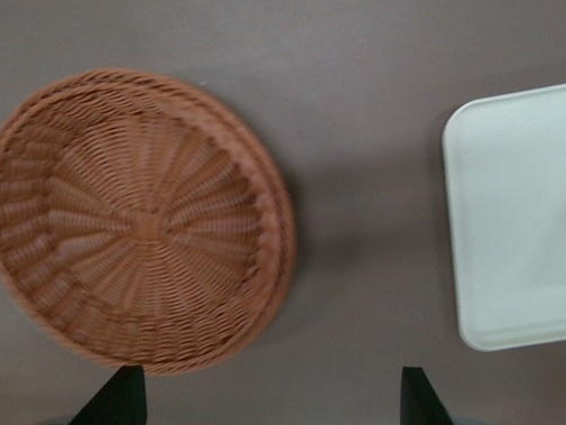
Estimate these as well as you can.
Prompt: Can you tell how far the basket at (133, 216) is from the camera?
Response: 44.3 centimetres

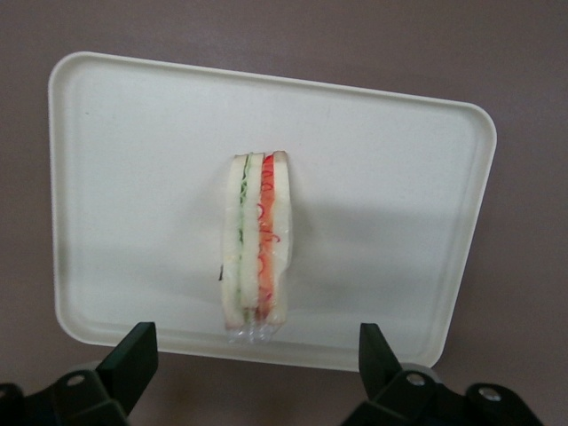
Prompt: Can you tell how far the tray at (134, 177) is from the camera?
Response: 30.8 centimetres

